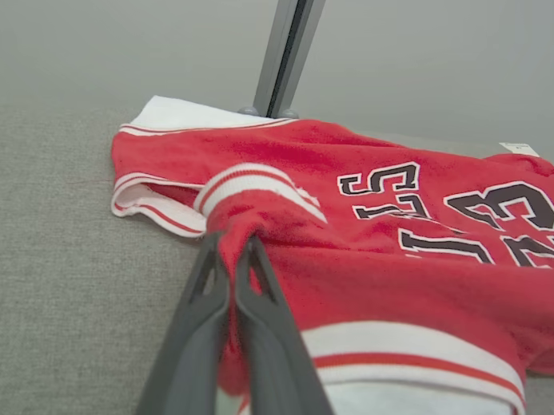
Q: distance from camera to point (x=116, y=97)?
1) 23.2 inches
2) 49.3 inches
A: 1
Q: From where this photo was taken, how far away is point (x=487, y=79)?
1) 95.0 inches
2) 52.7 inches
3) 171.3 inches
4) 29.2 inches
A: 4
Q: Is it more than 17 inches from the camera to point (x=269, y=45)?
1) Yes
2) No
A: 1
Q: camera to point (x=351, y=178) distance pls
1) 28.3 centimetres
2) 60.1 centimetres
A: 1
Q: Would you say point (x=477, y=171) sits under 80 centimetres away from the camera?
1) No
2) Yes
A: 2
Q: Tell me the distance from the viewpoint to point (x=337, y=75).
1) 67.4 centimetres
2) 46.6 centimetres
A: 1
